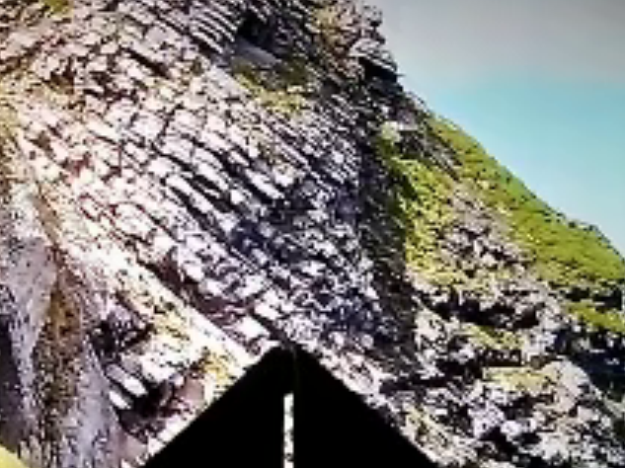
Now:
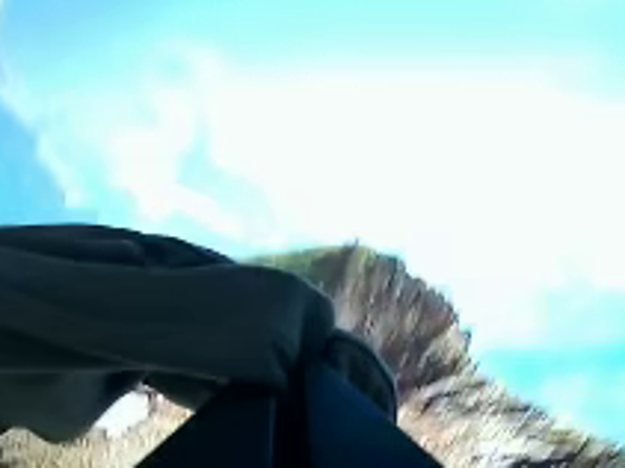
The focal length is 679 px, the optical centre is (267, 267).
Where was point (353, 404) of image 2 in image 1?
on the gripper
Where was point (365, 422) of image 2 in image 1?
on the gripper
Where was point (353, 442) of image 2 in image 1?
on the gripper
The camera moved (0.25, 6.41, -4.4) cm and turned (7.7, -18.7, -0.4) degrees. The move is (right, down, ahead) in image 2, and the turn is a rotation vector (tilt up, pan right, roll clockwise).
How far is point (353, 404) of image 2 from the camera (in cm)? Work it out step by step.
Match in image 1: it moves with the camera, so can't triangulate
Depth by eye ≈ 15.0 cm
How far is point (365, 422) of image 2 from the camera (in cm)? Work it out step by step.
Match in image 1: it moves with the camera, so can't triangulate
Depth by eye ≈ 14.0 cm
